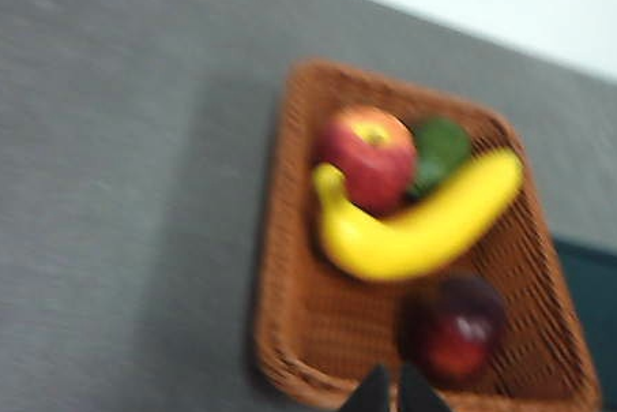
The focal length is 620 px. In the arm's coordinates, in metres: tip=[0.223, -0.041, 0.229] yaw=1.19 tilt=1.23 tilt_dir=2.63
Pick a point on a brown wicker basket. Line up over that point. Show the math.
Brown wicker basket: at (289, 314)
Spot straight below the gripper: below the picture
Offset right in the picture: about -0.005 m
Offset up in the picture: about 0.137 m
Picture right, in the arm's axes = (cos(yaw), sin(yaw)) = (cos(1.19), sin(1.19)) = (0.372, 0.928)
Picture up, in the arm's axes = (-sin(yaw), cos(yaw)) = (-0.928, 0.372)
Move = offset right * picture right + offset up * picture up = -0.005 * (0.372, 0.928) + 0.137 * (-0.928, 0.372) = (-0.129, 0.046) m
Goal = tip + move = (0.223, -0.041) + (-0.129, 0.046) = (0.094, 0.005) m
Length of the move = sqrt((-0.129)^2 + 0.046^2) = 0.137 m
Lined up before moving (within 0.02 m)? 0.137 >= 0.02, so no
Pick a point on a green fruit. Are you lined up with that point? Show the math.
Green fruit: at (439, 149)
Spot straight below the gripper: below the picture
Offset right in the picture: about 0.081 m
Offset up in the picture: about 0.307 m
Picture right, in the arm's axes = (cos(yaw), sin(yaw)) = (cos(1.19), sin(1.19)) = (0.372, 0.928)
Picture up, in the arm's axes = (-sin(yaw), cos(yaw)) = (-0.928, 0.372)
Move = offset right * picture right + offset up * picture up = 0.081 * (0.372, 0.928) + 0.307 * (-0.928, 0.372) = (-0.255, 0.189) m
Goal = tip + move = (0.223, -0.041) + (-0.255, 0.189) = (-0.032, 0.148) m
Length of the move = sqrt((-0.255)^2 + 0.189^2) = 0.317 m
Lined up (within 0.02 m)? 0.317 >= 0.02, so no
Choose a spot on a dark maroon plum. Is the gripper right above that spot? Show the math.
Dark maroon plum: at (454, 325)
Spot straight below the gripper: below the picture
Offset right in the picture: about 0.086 m
Offset up in the picture: about 0.152 m
Picture right, in the arm's axes = (cos(yaw), sin(yaw)) = (cos(1.19), sin(1.19)) = (0.372, 0.928)
Picture up, in the arm's axes = (-sin(yaw), cos(yaw)) = (-0.928, 0.372)
Move = offset right * picture right + offset up * picture up = 0.086 * (0.372, 0.928) + 0.152 * (-0.928, 0.372) = (-0.109, 0.136) m
Goal = tip + move = (0.223, -0.041) + (-0.109, 0.136) = (0.114, 0.095) m
Length of the move = sqrt((-0.109)^2 + 0.136^2) = 0.174 m
Lined up (within 0.02 m)? 0.174 >= 0.02, so no
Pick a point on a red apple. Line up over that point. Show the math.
Red apple: at (365, 154)
Spot straight below the gripper: below the picture
Offset right in the picture: about 0.023 m
Offset up in the picture: about 0.257 m
Picture right, in the arm's axes = (cos(yaw), sin(yaw)) = (cos(1.19), sin(1.19)) = (0.372, 0.928)
Picture up, in the arm's axes = (-sin(yaw), cos(yaw)) = (-0.928, 0.372)
Move = offset right * picture right + offset up * picture up = 0.023 * (0.372, 0.928) + 0.257 * (-0.928, 0.372) = (-0.230, 0.117) m
Goal = tip + move = (0.223, -0.041) + (-0.230, 0.117) = (-0.007, 0.076) m
Length of the move = sqrt((-0.230)^2 + 0.117^2) = 0.258 m
Lined up before moving (within 0.02 m)? 0.258 >= 0.02, so no
